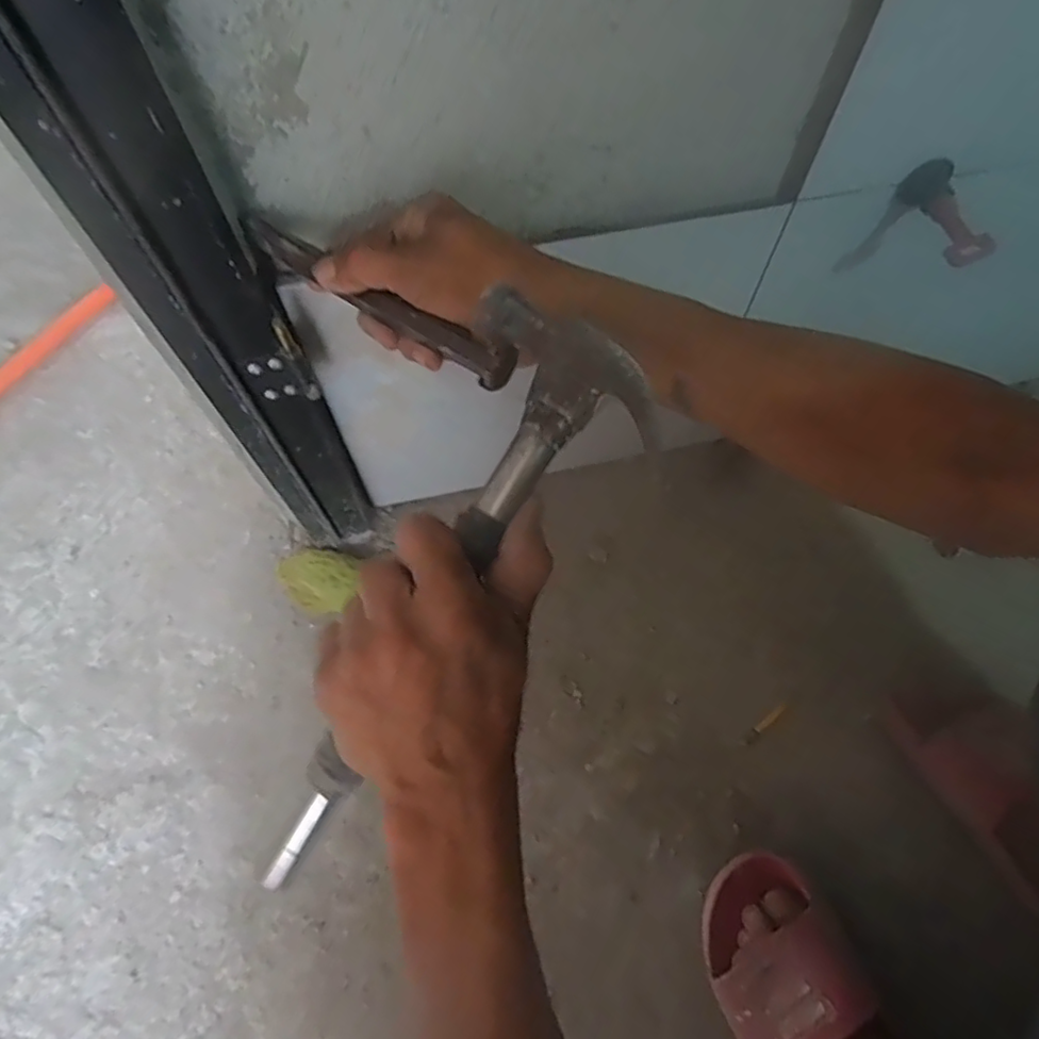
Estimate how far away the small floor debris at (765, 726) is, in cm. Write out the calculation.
Edges: (744, 743), (787, 704)
Actual size ≈ 5.2 cm
Size in pixels = √((787 - 744)² + (743 - 704)²) = 58 px
Focal length ≈ 640 px
Distance = focal length × actual size / size in pixels = 640 × 5.2 / 58 = 57.4 cm
